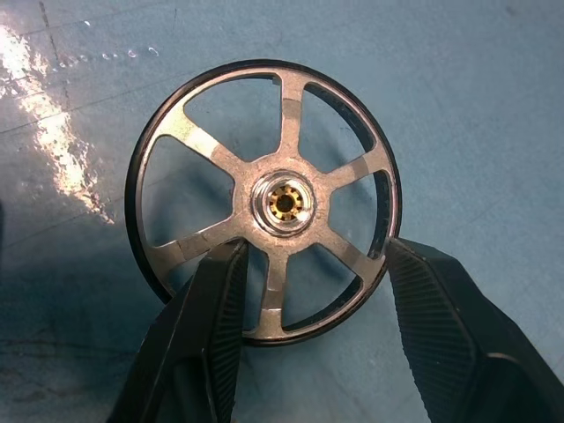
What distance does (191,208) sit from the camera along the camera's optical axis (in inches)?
4.73

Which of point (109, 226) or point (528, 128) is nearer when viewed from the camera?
point (109, 226)

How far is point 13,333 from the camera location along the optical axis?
0.319 ft

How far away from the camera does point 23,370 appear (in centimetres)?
9.6

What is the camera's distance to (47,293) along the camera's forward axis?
0.102 m

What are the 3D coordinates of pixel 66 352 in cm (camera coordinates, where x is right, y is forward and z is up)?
(-6.2, 10.0, -4.1)

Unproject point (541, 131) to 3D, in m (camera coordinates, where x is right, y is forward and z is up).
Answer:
(0.150, 0.196, 0.046)

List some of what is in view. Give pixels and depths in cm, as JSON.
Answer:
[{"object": "spoked rotor", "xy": [285, 207], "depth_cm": 9.9}]

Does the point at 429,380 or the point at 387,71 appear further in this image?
the point at 387,71

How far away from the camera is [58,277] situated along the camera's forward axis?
0.341ft

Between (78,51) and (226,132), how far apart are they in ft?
0.198

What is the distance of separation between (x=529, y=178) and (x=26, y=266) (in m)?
0.225

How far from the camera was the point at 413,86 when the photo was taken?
0.568 ft

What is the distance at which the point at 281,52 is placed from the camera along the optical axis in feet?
0.499

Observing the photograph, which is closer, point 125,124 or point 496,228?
point 125,124

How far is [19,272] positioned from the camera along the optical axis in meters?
0.101

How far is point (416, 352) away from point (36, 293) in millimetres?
106
